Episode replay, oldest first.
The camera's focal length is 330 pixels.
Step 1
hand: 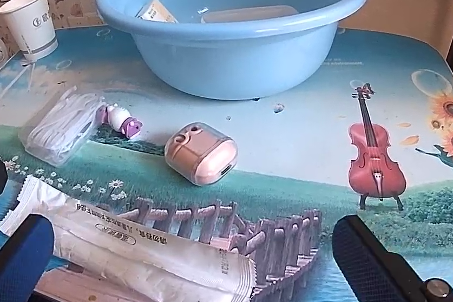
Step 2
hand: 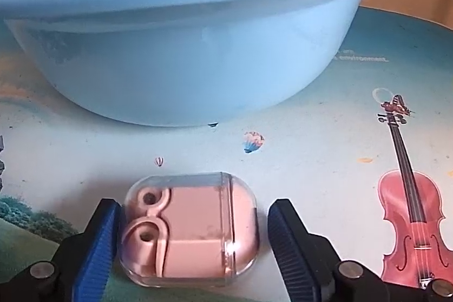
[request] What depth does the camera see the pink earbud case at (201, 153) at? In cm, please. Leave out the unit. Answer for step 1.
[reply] 22.0
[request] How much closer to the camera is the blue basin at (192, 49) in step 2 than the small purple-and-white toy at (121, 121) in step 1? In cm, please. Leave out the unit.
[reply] 16.8
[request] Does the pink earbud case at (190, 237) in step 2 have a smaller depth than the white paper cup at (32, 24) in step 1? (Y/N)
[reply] Y.
